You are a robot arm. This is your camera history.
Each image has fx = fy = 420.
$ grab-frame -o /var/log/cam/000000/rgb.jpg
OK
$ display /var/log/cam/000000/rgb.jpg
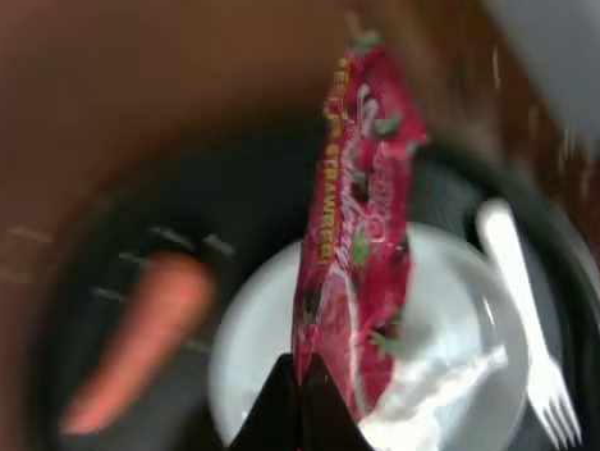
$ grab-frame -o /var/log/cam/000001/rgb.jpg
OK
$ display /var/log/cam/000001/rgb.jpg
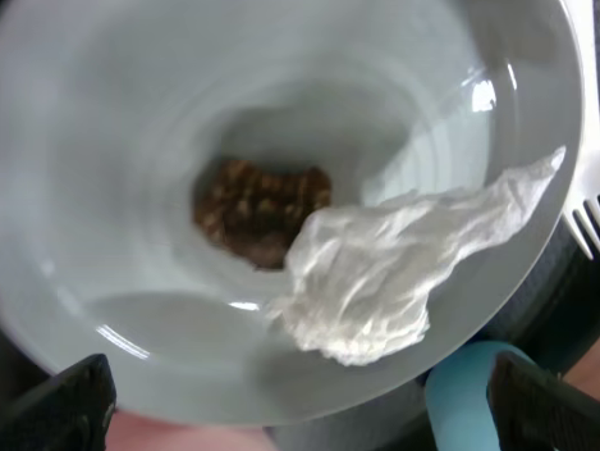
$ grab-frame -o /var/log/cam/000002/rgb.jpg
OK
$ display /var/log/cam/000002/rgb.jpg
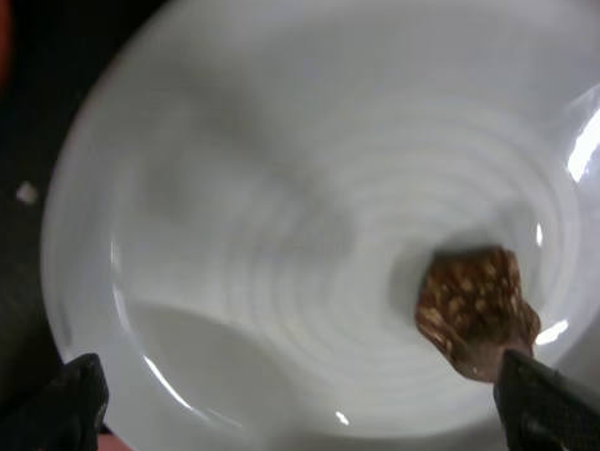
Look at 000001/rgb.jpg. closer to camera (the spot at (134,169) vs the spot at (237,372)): The spot at (134,169)
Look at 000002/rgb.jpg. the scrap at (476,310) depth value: 11 centimeters
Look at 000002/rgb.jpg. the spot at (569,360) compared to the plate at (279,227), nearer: The plate at (279,227)
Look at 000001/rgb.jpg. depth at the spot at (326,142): 13 centimeters
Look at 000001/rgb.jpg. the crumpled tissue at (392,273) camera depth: 12 centimeters
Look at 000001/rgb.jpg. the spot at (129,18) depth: 10 centimeters
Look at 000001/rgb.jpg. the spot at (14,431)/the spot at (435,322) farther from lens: The spot at (435,322)
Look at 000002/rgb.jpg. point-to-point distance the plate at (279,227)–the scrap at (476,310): 6 centimeters
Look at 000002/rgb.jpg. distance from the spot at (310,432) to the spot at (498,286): 9 centimeters
